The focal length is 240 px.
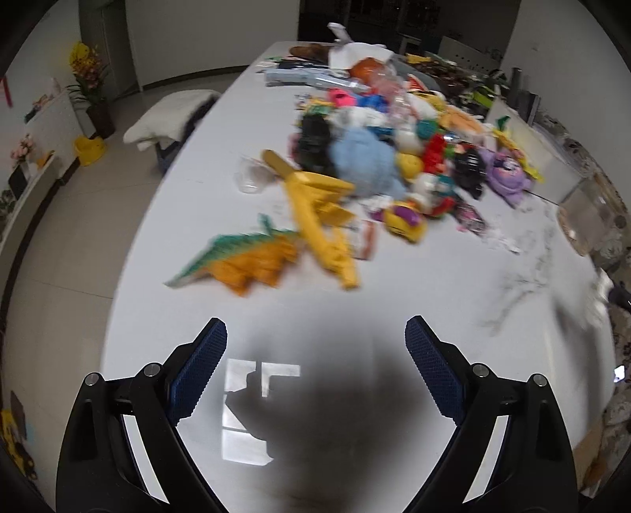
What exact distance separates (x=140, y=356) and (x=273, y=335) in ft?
0.380

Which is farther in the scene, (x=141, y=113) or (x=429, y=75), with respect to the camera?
(x=141, y=113)

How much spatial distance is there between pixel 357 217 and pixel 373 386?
0.156m

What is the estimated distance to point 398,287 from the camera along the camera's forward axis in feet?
0.654

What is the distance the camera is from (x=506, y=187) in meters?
0.269

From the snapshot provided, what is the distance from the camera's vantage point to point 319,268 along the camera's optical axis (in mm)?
203

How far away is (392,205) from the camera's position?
21.2 centimetres

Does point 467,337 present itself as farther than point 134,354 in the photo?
Yes

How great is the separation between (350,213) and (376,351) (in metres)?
0.117

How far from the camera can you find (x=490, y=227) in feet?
0.832

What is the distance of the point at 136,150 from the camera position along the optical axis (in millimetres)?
1427

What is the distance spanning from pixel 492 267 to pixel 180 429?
332 mm

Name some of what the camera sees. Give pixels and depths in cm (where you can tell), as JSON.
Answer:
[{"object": "clear plastic cup", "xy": [251, 176]}, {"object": "orange dinosaur", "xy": [252, 257], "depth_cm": 16.0}, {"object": "yellow toy", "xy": [323, 221]}, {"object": "blue plush", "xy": [362, 162], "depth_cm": 20.8}]

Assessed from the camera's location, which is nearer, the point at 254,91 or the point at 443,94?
the point at 254,91

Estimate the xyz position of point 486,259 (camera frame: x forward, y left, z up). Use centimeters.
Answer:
(22.5, -19.0, -0.3)

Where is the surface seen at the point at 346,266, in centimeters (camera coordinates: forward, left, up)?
(18.8, -2.3, -0.8)

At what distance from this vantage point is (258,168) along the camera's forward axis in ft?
0.762

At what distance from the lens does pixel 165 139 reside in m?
0.895
